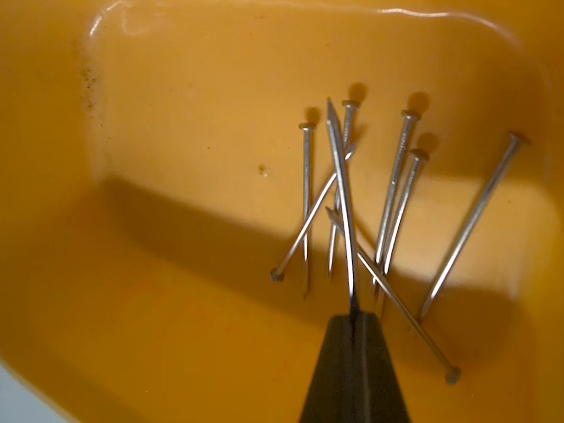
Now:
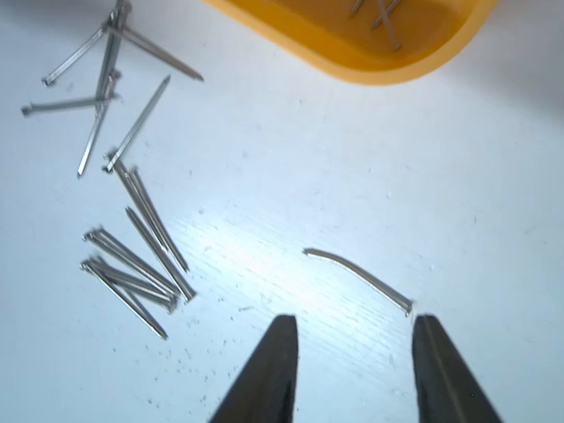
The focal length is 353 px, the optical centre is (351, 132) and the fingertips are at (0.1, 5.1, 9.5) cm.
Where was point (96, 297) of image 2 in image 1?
out of view
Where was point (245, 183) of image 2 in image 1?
out of view
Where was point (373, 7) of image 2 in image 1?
[398, 314]
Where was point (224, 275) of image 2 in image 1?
out of view
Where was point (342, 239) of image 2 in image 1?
out of view
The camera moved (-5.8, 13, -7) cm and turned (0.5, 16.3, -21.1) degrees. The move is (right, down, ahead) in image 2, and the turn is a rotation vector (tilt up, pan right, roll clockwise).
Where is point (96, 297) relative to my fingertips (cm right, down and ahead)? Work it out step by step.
Match in image 1: out of view, so can't triangulate
Estimated depth ≈ 25.3 cm
Right of the camera ≈ -18.3 cm
Down from the camera ≈ 11.1 cm
From the fingertips = (right, down, depth) − fingertips = (-18.3, 11.1, 25.3) − (0.1, 5.1, 9.5) = (-18.4, 6.0, 15.8) cm
Between the fingers? no
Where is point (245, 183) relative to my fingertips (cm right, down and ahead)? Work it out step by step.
Match in image 1: out of view, so can't triangulate
Estimated depth ≈ 22.9 cm
Right of the camera ≈ -6.9 cm
Down from the camera ≈ 3.1 cm
From the fingertips = (right, down, depth) − fingertips = (-6.9, 3.1, 22.9) − (0.1, 5.1, 9.5) = (-7.0, -2.0, 13.4) cm
Between the fingers? no
